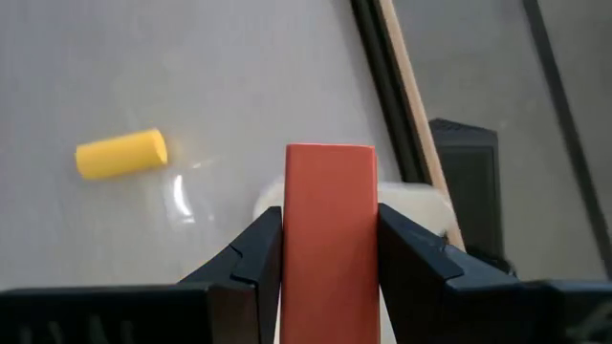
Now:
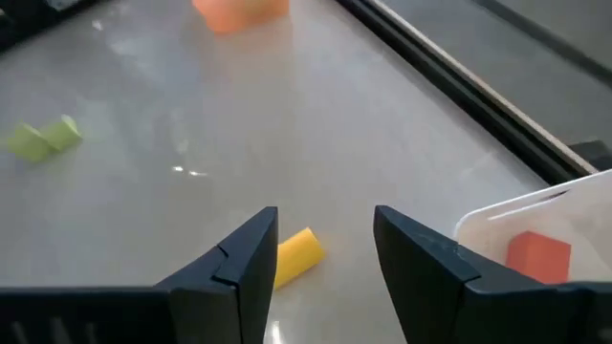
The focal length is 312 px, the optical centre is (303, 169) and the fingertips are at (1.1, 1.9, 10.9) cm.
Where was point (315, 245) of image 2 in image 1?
[153, 149]
